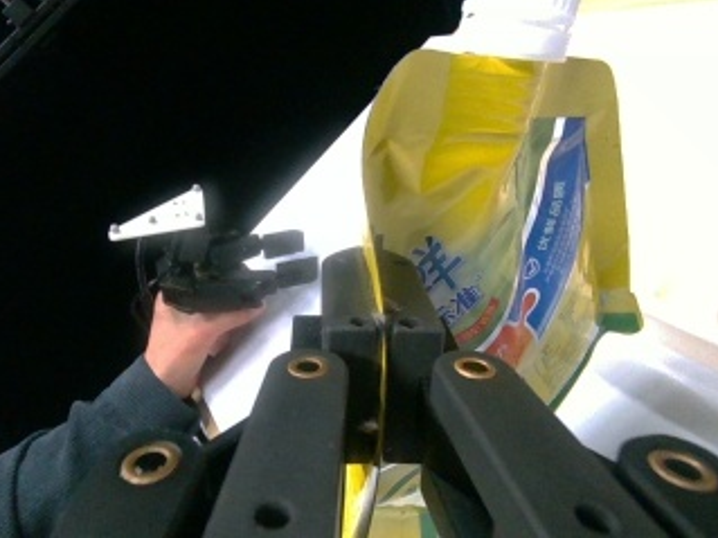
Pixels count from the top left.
Q1. Tell me how far into the scene the surface at (x=21, y=327) sits, measured from the camera.
A1. 42.0in

Q2. delta depth the surface at (x=48, y=509) vs the surface at (x=406, y=444)?
A2. 11.7in

Q3. Taking 100in as the threshold, is the surface at (x=237, y=97) beyond it from the camera? Reply YES or NO.
A3. NO

Q4. Camera-to-surface at (x=52, y=100) range?
A4. 36.6in

Q5. Please compute the straight-line distance between the surface at (x=48, y=509) and the surface at (x=237, y=97).
A5. 37.5in

Q6. Straight-line distance, the surface at (x=406, y=444) to the surface at (x=68, y=442)?
A6. 16.4in

Q7. Could you estimate how far the surface at (x=205, y=250) is from the camera?
A7. 16.5in

